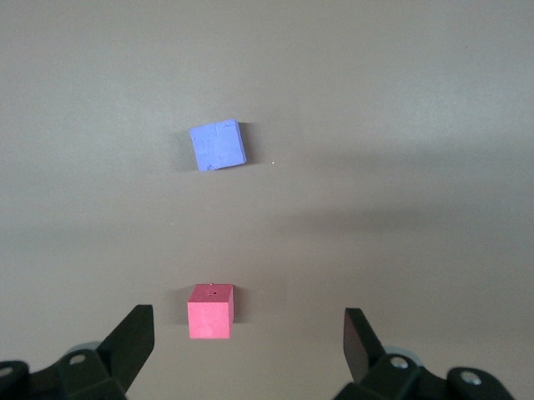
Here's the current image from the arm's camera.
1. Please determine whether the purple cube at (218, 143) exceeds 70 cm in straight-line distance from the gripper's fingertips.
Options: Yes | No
No
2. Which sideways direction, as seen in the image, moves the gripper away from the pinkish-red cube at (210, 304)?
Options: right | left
right
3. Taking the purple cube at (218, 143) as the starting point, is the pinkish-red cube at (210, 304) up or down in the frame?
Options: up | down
down
